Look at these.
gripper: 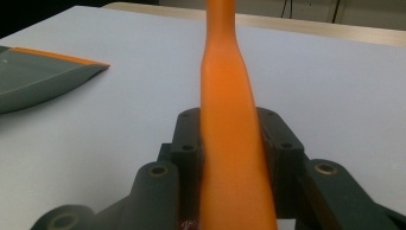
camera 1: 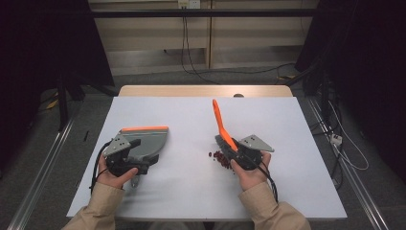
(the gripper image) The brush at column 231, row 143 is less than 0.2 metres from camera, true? Yes
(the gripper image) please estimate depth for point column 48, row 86 0.259 metres
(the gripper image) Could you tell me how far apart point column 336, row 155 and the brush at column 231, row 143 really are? 0.140 metres
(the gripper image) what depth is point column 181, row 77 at 0.289 metres
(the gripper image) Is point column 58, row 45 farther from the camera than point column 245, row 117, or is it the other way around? Point column 58, row 45
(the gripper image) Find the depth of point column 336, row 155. 0.190 metres
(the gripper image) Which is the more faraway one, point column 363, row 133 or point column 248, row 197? Point column 363, row 133
